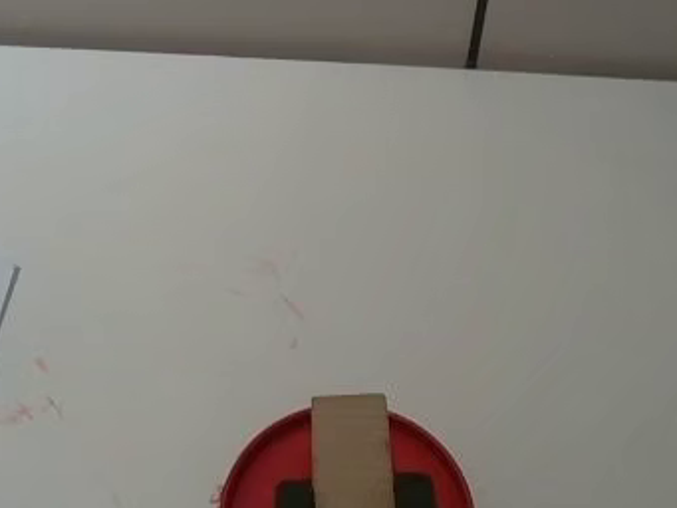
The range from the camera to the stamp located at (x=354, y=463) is 0.166 m.
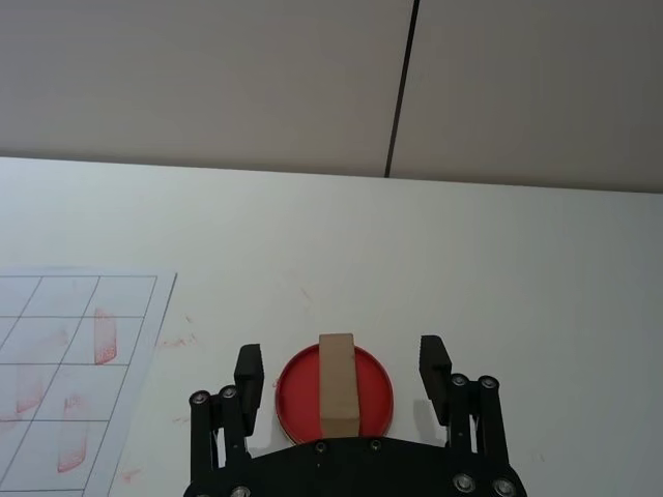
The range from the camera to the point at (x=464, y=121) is 0.372 m.
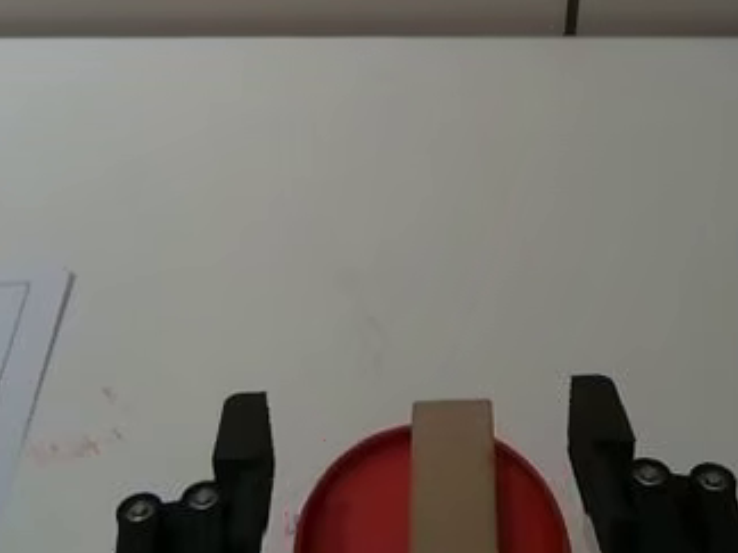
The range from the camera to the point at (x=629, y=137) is 0.324 m.
